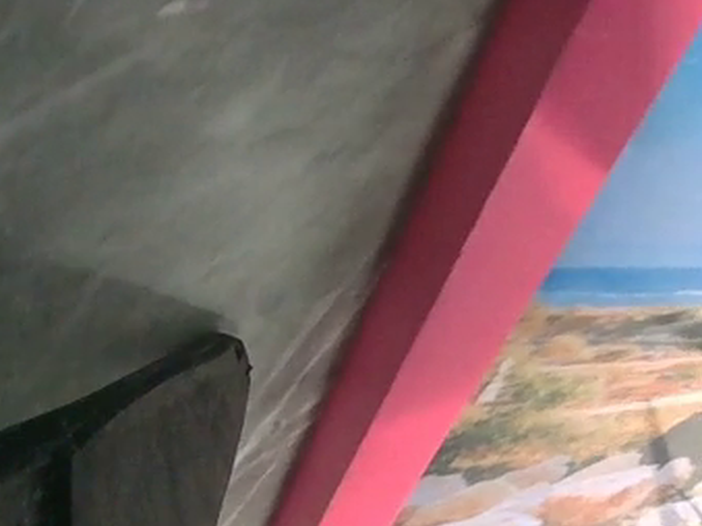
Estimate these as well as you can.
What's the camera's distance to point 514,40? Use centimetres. 13.5 cm or so.
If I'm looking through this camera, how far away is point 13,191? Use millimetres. 100 mm or so.
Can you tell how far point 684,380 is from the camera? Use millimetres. It's 238 mm away.
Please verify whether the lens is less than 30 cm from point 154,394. Yes
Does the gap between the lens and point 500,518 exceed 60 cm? No
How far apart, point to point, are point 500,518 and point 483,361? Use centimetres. 10.8 cm
